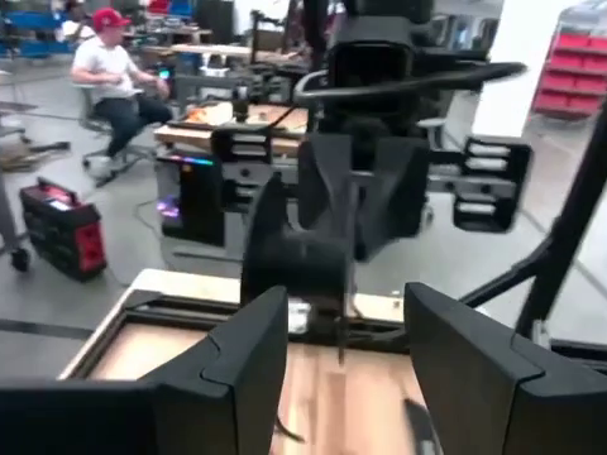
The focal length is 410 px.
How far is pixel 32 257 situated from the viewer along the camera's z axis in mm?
2299

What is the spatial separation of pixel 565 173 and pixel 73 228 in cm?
461.9

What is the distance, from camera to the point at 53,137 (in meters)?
4.072

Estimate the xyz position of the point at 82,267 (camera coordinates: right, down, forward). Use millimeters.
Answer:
(-1109, 200, 2068)

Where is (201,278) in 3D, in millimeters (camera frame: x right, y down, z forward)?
(-225, 113, 911)

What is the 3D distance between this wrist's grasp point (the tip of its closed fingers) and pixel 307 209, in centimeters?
12.0

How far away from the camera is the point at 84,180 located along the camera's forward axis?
330.2cm

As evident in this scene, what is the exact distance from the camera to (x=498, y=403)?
6.3 cm

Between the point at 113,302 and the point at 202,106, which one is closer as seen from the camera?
the point at 113,302

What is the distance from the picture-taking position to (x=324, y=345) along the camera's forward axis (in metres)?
0.760

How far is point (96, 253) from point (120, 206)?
3.049ft

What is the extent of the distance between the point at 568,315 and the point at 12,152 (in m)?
4.396

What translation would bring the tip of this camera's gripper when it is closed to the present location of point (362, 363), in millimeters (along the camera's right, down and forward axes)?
(93, 222, 616)

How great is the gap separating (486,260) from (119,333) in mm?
2558

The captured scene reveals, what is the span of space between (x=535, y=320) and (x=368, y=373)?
31.4cm

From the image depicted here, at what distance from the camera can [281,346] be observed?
0.083m

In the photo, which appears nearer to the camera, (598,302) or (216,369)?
(216,369)

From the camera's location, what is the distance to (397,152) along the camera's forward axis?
21.4 cm

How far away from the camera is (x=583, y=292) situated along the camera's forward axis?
2.379 m

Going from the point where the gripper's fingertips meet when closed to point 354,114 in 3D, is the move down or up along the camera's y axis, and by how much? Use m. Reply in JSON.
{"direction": "up", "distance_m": 0.085}

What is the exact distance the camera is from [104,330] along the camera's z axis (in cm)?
73.4

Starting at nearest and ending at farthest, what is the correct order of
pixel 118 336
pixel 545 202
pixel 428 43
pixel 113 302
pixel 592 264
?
pixel 428 43 → pixel 118 336 → pixel 113 302 → pixel 592 264 → pixel 545 202

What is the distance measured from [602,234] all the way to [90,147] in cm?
454.4

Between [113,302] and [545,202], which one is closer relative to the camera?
[113,302]

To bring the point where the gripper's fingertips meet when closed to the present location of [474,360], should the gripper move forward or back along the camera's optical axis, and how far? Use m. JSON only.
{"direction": "back", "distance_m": 0.040}

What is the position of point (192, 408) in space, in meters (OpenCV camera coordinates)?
(-0.011, 0.018, 0.041)

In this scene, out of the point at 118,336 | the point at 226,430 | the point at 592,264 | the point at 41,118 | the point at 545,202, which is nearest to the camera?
the point at 226,430
